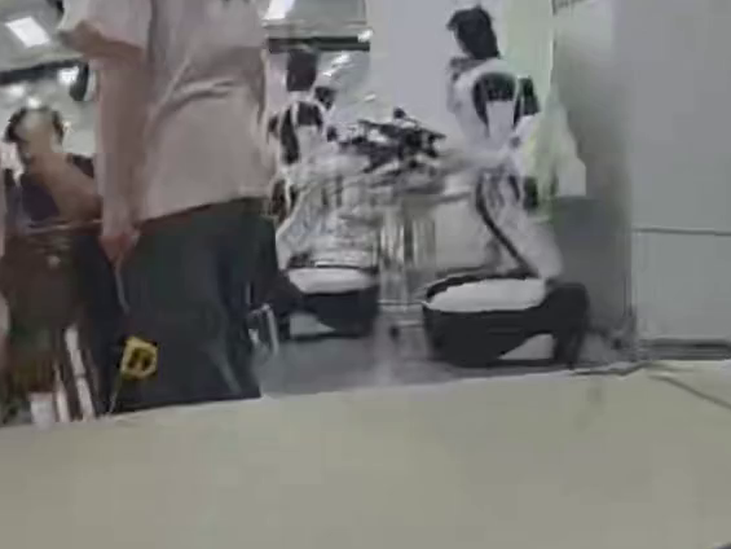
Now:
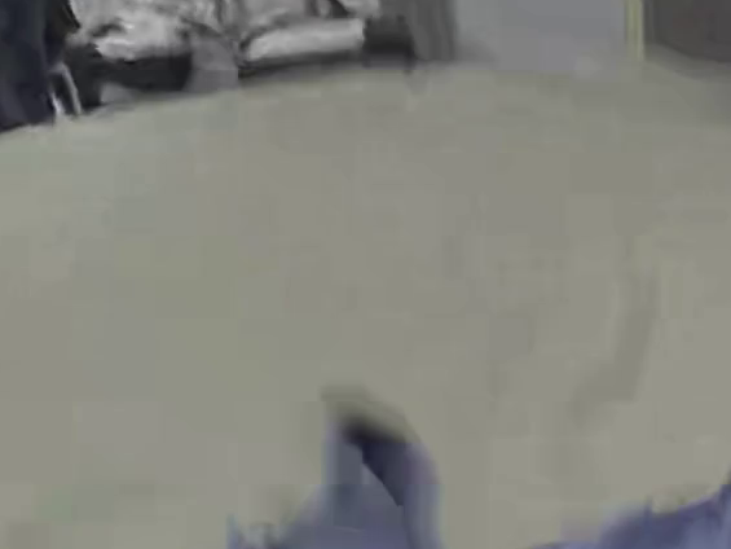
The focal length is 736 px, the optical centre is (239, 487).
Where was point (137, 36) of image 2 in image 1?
[330, 269]
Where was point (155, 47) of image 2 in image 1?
[346, 282]
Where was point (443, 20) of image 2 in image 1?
[619, 287]
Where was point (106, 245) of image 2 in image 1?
out of view
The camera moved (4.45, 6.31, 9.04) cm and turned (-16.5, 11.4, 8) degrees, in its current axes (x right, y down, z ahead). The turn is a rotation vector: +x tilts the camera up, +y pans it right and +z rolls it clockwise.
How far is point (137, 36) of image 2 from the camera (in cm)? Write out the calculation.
Same point in image 1: (330, 269)
Lens distortion: too large to triangulate
Depth by eye ≈ 316.7 cm
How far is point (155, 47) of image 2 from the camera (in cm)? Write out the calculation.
Same point in image 1: (346, 282)
Lens distortion: too large to triangulate
Depth by eye ≈ 313.0 cm
